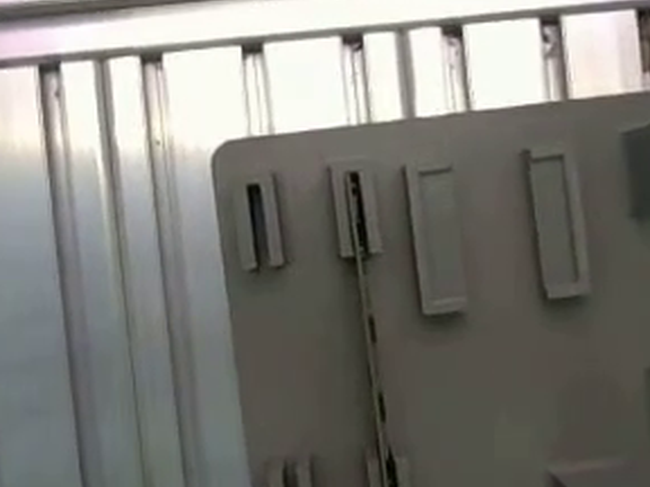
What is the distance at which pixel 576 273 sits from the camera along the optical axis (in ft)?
1.10

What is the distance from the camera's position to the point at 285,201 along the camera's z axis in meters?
0.34

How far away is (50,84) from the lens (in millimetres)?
357

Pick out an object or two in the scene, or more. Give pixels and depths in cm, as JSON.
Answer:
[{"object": "grey fixture plate", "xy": [508, 413], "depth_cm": 34.8}]

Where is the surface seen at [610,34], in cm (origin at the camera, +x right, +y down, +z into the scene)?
(11.5, -8.4, 35.3)

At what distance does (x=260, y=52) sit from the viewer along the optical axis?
35.7cm

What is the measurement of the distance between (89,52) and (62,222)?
6.8 cm

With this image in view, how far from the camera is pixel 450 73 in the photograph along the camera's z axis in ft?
1.16

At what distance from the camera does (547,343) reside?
347 millimetres

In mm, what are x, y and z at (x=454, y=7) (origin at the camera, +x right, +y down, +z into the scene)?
(52, -94, 352)

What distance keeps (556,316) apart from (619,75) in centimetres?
10.0

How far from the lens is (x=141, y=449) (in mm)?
356

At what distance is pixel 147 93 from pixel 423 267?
12.9 cm

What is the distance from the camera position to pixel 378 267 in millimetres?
345

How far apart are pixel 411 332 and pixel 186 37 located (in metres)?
0.15
